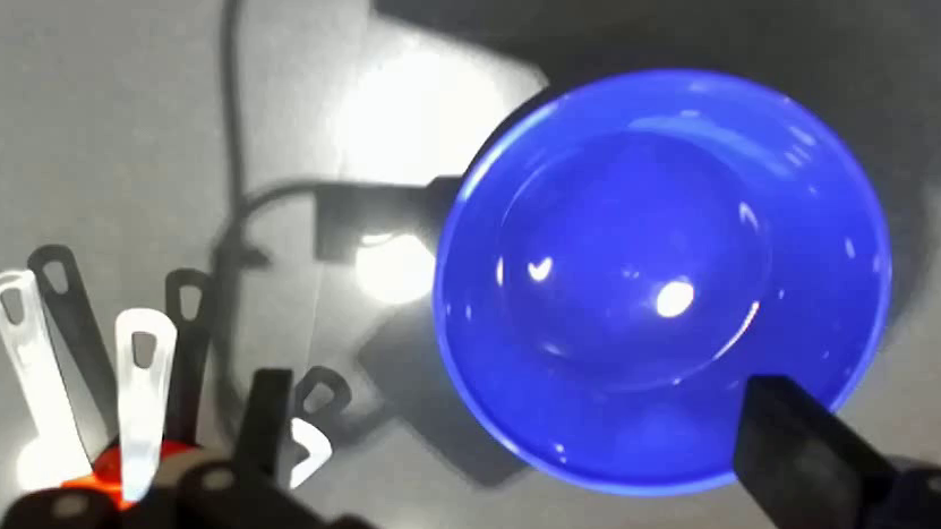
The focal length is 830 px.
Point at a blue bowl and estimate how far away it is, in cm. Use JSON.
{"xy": [666, 245], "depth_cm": 30.2}
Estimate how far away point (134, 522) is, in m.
0.113
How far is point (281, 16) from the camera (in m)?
0.302
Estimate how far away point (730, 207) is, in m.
0.295
